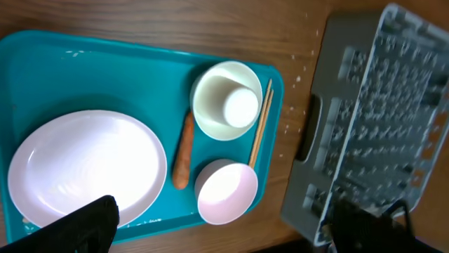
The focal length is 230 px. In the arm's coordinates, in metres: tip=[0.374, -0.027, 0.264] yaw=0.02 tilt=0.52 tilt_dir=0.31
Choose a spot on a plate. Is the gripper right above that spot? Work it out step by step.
Plate: at (91, 157)
Spot straight below the gripper: (131, 98)
Offset right in the image ≈ -0.062 m
Offset up in the image ≈ -0.077 m
Image right, in the arm's axes = (cos(yaw), sin(yaw)) = (cos(0.02), sin(0.02)) = (1.000, 0.020)
Image up, in the arm's axes = (-sin(yaw), cos(yaw)) = (-0.020, 1.000)
Move = offset right · image right + offset up · image up = -0.062 · (1.000, 0.020) + (-0.077) · (-0.020, 1.000) = (-0.060, -0.078) m
New position = tip + move = (0.374, -0.027) + (-0.060, -0.078) = (0.314, -0.105) m
Length of the move = √((-0.060)² + (-0.078)²) = 0.098 m
Lined up (within 0.02 m)? 0.098 ≥ 0.02, so no
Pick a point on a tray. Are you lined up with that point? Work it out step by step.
Tray: at (67, 73)
Spot straight below the gripper: (131, 98)
Offset right in the image ≈ -0.071 m
Offset up in the image ≈ 0.036 m
Image right, in the arm's axes = (cos(yaw), sin(yaw)) = (cos(0.02), sin(0.02)) = (1.000, 0.020)
Image up, in the arm's axes = (-sin(yaw), cos(yaw)) = (-0.020, 1.000)
Move = offset right · image right + offset up · image up = -0.071 · (1.000, 0.020) + 0.036 · (-0.020, 1.000) = (-0.072, 0.035) m
New position = tip + move = (0.374, -0.027) + (-0.072, 0.035) = (0.302, 0.008) m
Length of the move = √((-0.072)² + 0.035²) = 0.080 m
Lined up (within 0.02 m)? 0.080 ≥ 0.02, so no
